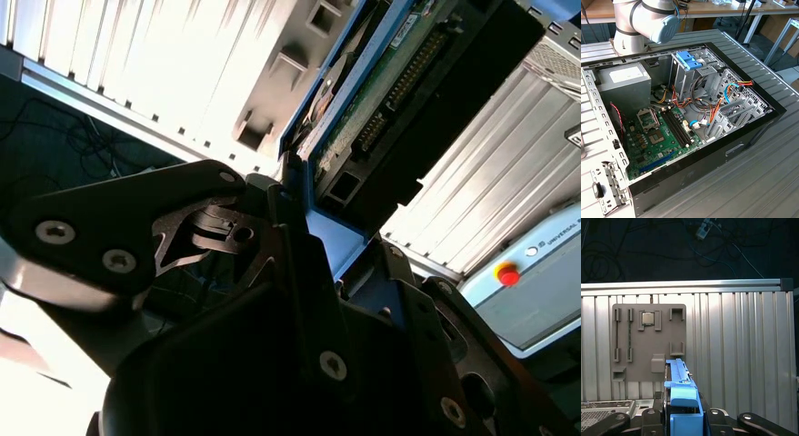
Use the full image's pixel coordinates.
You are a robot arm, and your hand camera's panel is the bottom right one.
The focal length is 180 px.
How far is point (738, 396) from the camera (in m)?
0.52
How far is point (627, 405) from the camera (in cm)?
46.2
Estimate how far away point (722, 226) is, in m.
1.36
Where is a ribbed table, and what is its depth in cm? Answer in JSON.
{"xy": [742, 345], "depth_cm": 52.0}
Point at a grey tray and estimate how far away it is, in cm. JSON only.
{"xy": [649, 354], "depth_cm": 50.2}
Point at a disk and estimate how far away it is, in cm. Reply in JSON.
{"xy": [681, 397], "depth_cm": 10.8}
